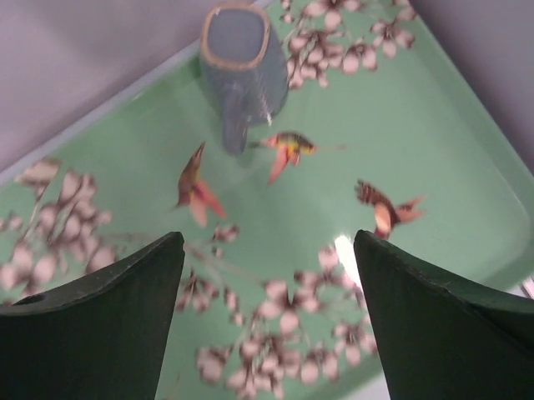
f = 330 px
<question>Would a person facing the camera need to reach to their right to get the flowered green tray near 434,167?</question>
<answer>no</answer>
<question>Suppose another picture is butted against this photo's right edge. Is the flowered green tray near 434,167 nearer that shared border than the opposite edge?</question>
<answer>yes</answer>
